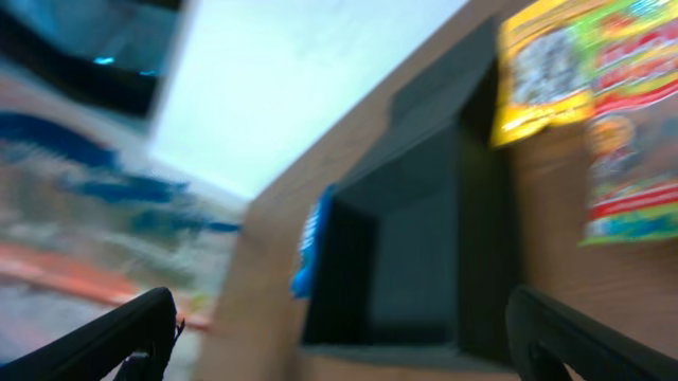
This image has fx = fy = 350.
**sideways + vertical offset from gripper axis to the yellow packet at (545, 93)
(1) right by 17.4 cm and up by 2.5 cm
(2) left by 17.4 cm and down by 2.5 cm
(3) left by 17.4 cm and up by 2.5 cm
(4) right by 17.4 cm and down by 2.5 cm**
(1) right by 17.4 cm and up by 2.5 cm

**What's the forward offset of the yellow packet at (545, 93) from the fingertips along the tool axis?
(1) 7.1 cm
(2) 15.3 cm
(3) 10.4 cm
(4) 22.3 cm**
(4) 22.3 cm

